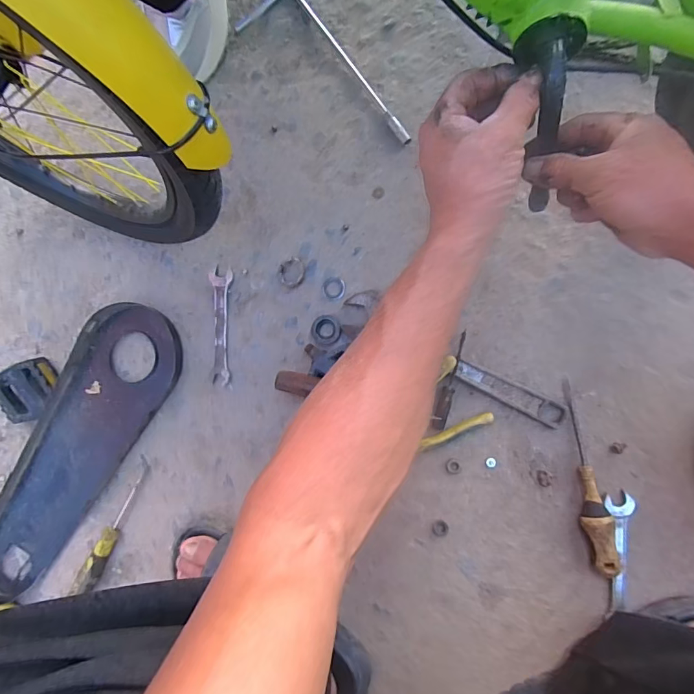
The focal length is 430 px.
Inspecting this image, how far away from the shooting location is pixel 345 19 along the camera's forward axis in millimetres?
574

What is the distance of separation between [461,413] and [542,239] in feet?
0.770

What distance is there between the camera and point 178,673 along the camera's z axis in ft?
0.636

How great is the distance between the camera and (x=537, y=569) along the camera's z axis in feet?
1.677

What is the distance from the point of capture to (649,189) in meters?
0.283

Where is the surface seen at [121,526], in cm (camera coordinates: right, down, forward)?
(-30.9, 24.5, 58.5)

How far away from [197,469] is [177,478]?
0.032 m

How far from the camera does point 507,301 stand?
1.727 feet

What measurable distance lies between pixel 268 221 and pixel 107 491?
43.6cm

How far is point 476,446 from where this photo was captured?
1.716ft

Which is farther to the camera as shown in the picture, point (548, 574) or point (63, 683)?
point (548, 574)

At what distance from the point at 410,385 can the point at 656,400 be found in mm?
377

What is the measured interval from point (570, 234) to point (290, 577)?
49.3 cm

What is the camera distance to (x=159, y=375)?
1.929ft

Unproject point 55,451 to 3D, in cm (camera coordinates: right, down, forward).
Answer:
(-40.7, 14.6, 59.7)

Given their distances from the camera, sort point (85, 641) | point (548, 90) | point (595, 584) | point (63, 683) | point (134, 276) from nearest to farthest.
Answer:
point (63, 683) < point (85, 641) < point (548, 90) < point (595, 584) < point (134, 276)

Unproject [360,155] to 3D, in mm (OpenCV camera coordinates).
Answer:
(18, -252, 561)

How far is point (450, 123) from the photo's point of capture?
30.0 cm

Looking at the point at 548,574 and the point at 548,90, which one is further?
the point at 548,574

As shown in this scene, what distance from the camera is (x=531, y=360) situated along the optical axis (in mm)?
519

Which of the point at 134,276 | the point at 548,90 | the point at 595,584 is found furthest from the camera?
the point at 134,276

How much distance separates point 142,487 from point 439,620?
0.423m
